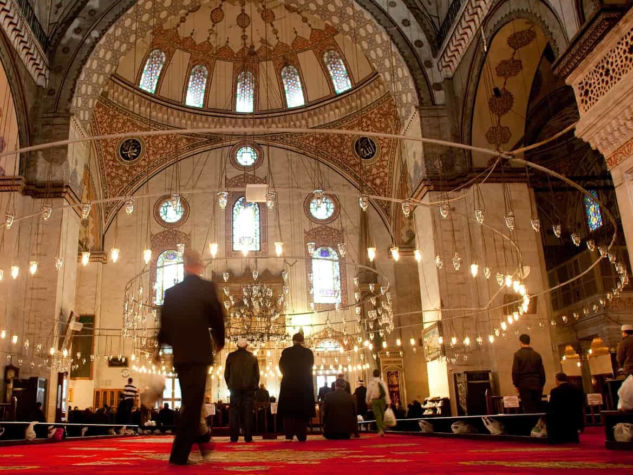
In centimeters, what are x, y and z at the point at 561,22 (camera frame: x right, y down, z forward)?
(327, -291, 834)

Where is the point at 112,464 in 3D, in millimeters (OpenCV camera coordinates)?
(-1185, 1323, 3070)

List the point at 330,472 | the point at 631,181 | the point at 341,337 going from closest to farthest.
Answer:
the point at 330,472
the point at 631,181
the point at 341,337

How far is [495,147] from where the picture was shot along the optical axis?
11.8 m

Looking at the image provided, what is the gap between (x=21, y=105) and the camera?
11.0m

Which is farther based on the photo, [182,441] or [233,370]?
[233,370]

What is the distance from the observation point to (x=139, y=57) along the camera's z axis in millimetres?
16315

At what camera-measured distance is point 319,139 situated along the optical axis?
1850 centimetres

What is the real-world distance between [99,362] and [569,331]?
13306mm

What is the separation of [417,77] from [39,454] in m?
10.7

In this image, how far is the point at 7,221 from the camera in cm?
641

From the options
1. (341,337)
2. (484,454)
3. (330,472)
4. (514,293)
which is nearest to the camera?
(330,472)

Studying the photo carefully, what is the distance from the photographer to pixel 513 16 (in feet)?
32.4

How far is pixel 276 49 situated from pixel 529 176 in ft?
31.4

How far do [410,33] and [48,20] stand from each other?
803cm

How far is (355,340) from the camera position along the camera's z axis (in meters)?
16.7

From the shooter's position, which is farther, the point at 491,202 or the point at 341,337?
the point at 341,337

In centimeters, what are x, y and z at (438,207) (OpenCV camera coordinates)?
(232, -56, 1140)

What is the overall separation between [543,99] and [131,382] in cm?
1091

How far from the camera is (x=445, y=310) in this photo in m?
10.8

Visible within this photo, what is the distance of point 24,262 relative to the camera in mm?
10475

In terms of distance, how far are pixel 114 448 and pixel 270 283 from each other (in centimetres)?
1197

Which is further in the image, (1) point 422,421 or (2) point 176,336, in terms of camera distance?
(1) point 422,421
